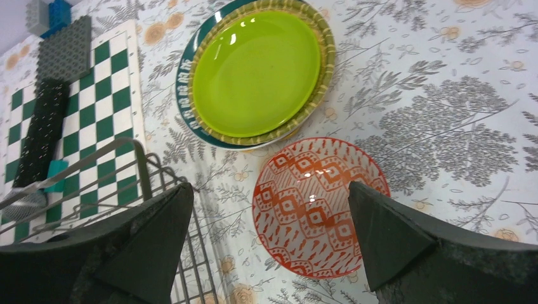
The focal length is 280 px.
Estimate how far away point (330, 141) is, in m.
0.24
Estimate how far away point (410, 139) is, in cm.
26.8
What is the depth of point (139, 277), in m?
0.09
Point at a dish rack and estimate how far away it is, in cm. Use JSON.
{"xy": [195, 288], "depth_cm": 31.1}
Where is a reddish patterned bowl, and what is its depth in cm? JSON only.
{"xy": [303, 221], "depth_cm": 27.5}
